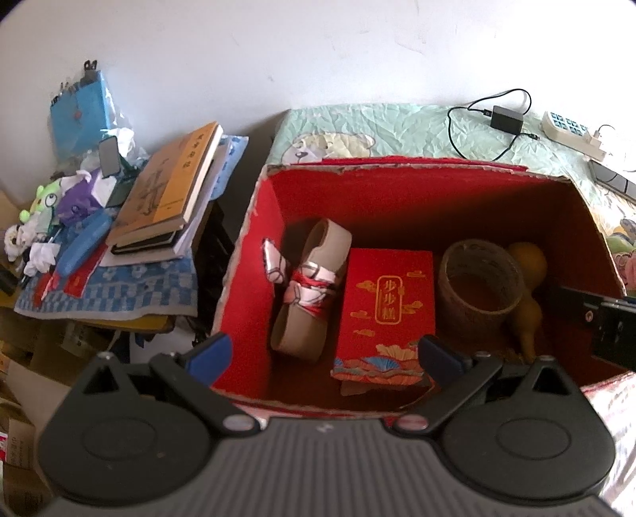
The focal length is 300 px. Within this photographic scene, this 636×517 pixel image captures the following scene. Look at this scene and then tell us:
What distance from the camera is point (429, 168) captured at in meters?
0.220

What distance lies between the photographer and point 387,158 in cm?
22.6

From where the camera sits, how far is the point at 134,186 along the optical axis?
1.500ft

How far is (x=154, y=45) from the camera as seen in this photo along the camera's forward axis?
410 millimetres

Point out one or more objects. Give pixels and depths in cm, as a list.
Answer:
- red box [254, 238]: 21.4 cm

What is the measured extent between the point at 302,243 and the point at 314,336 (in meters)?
0.104

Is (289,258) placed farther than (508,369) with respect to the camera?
Yes

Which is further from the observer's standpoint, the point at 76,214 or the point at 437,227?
the point at 76,214

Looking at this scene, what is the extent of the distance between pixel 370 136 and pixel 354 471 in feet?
1.633

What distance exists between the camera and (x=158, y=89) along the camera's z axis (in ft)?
1.631

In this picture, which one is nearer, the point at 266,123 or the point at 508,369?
the point at 508,369

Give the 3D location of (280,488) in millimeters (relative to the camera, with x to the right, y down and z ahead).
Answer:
(-8, 39, 40)

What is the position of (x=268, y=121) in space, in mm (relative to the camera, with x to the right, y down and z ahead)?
(-127, -313, 589)

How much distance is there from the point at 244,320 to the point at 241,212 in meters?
0.656

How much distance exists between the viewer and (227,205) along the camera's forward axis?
0.781 metres

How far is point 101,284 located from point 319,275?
14.52 inches

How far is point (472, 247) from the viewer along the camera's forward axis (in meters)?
0.256

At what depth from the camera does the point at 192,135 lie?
483mm
